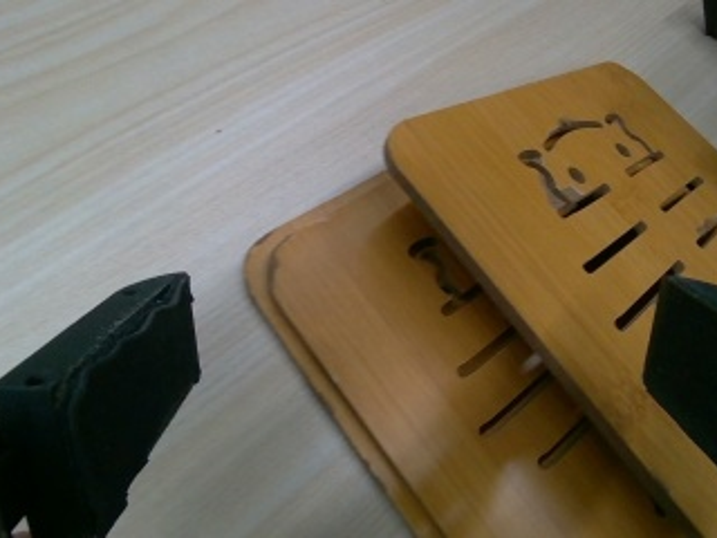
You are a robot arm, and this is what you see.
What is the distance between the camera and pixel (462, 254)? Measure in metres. 0.113 metres
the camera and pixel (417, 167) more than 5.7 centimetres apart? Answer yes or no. Yes
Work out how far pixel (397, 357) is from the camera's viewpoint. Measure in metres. 0.127 metres
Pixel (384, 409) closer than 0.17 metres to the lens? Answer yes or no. Yes
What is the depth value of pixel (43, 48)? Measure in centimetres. 16.3 centimetres
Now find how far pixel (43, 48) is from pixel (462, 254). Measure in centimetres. 15.4 centimetres
